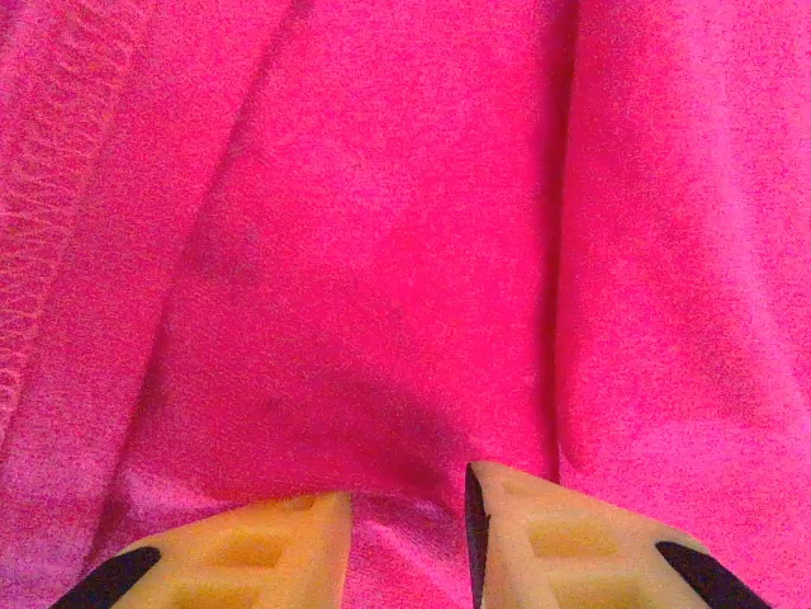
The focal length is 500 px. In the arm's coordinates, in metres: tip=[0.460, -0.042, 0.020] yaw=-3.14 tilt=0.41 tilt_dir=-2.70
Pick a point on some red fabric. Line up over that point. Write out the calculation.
Red fabric: pixel (384, 244)
Spot straight below the gripper: (404, 488)
Error right in the picture ≈ -0.002 m
Error up in the picture ≈ 0.046 m
Picture right, in the arm's axes = (cos(yaw), sin(yaw)) = (cos(-3.14), sin(-3.14)) = (-1.000, -0.002)
Picture up, in the arm's axes = (-sin(yaw), cos(yaw)) = (0.002, -1.000)
Move = error right × picture right + error up × picture up = -0.002 × (-1.000, -0.002) + 0.046 × (0.002, -1.000) = (0.002, -0.046) m
Target = tip + move = (0.460, -0.042) + (0.002, -0.046) = (0.462, -0.088) m
Distance to move = √(0.002² + (-0.046)²) = 0.046 m
Already lined up (within 0.02 m)? 0.046 ≥ 0.02, so no
